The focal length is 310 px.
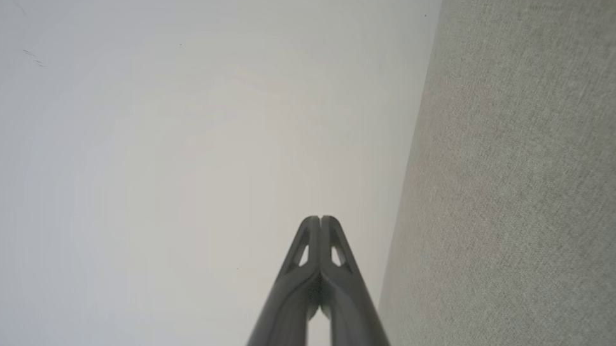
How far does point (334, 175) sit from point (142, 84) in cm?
39.5

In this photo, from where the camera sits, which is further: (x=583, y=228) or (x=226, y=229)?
(x=226, y=229)

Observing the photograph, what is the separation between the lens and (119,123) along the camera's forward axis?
0.598 m

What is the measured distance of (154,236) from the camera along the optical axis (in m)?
0.702

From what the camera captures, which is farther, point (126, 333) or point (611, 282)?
point (126, 333)

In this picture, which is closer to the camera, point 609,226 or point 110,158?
point 609,226

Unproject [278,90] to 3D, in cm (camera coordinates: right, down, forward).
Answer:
(-5.4, -14.9, 58.6)

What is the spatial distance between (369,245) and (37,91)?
0.728 metres

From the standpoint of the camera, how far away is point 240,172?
2.129 feet

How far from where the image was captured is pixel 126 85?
57.3cm

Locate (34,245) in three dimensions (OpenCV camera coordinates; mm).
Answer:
(-623, 165, 704)

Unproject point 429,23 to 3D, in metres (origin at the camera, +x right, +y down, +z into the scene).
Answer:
(0.207, -0.255, 0.543)

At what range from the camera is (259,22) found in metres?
0.538

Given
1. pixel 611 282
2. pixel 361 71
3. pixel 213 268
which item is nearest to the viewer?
pixel 611 282

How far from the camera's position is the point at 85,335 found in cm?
82.9

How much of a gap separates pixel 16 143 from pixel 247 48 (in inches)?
18.84

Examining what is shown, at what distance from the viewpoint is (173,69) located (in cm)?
56.5

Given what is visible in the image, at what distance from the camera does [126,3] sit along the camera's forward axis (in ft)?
1.706

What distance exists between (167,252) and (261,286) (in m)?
0.236

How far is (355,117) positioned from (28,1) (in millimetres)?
567

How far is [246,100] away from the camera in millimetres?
592

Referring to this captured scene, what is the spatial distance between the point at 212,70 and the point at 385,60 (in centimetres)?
30.4

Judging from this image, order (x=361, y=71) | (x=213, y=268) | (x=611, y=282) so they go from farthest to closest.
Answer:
(x=213, y=268)
(x=361, y=71)
(x=611, y=282)
